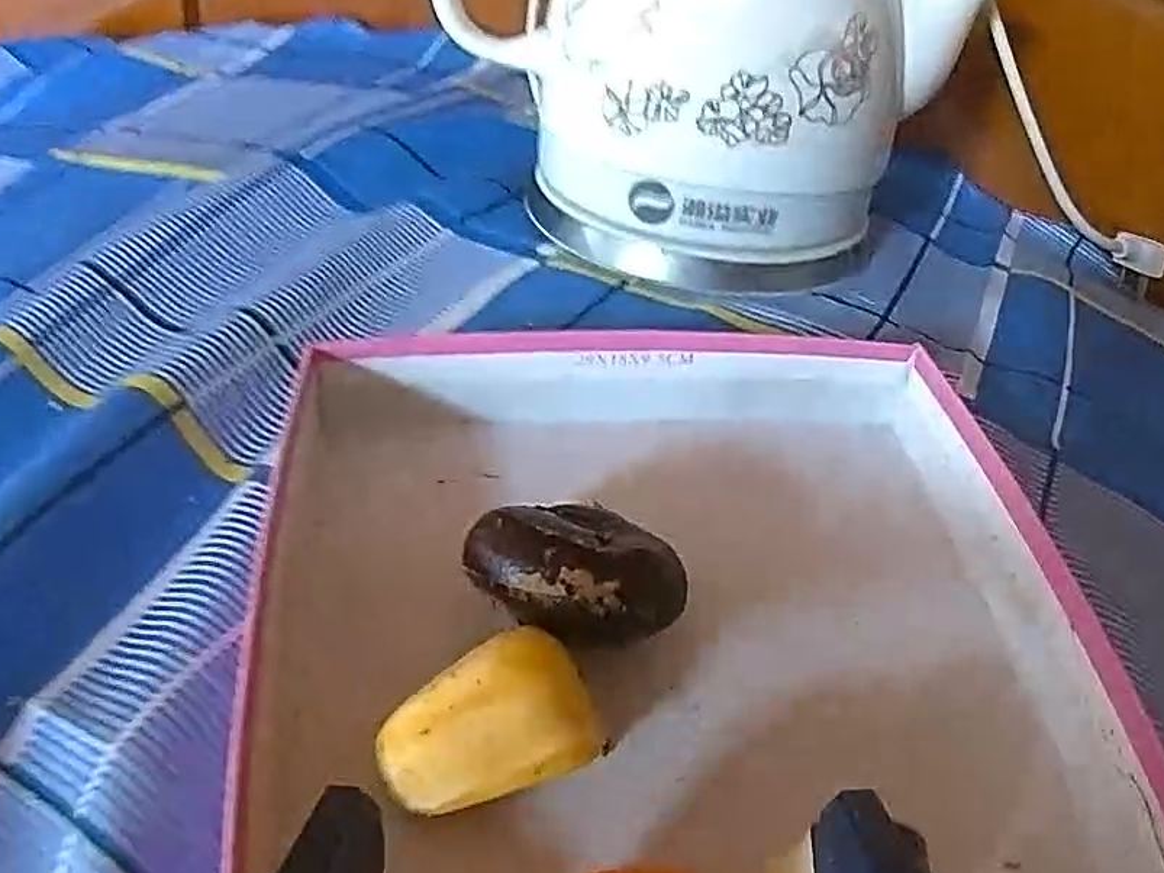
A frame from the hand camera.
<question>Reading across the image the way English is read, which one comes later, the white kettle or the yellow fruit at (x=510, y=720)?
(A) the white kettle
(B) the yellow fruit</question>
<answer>(A) the white kettle</answer>
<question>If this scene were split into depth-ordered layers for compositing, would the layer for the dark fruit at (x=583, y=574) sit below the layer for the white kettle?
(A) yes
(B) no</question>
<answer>(B) no</answer>
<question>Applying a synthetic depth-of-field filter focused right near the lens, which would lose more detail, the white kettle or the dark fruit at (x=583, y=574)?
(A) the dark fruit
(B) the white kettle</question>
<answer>(B) the white kettle</answer>
